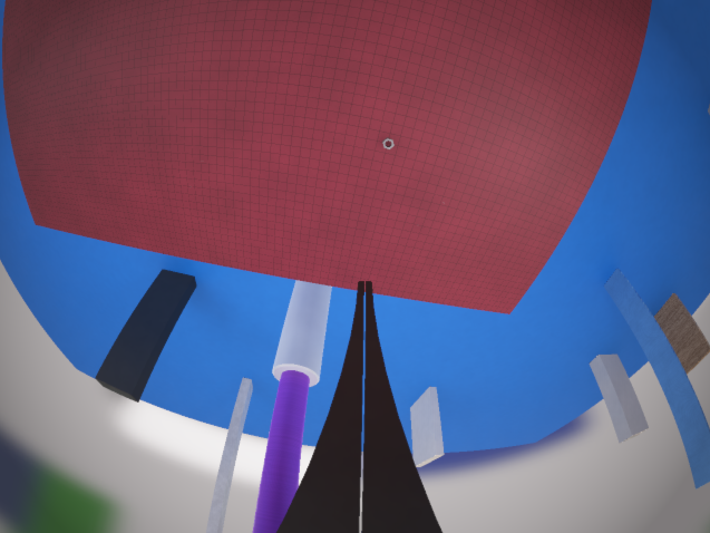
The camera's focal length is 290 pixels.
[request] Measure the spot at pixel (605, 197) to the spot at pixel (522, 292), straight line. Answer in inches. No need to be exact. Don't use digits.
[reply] Fifty-five inches.
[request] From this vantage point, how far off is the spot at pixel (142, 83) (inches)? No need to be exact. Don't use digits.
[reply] Eight inches.
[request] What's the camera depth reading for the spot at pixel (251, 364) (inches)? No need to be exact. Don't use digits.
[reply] Eighty-six inches.
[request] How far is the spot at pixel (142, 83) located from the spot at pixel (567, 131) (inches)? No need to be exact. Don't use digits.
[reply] Eighteen inches.
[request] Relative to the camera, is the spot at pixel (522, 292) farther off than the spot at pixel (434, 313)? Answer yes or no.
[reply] No.
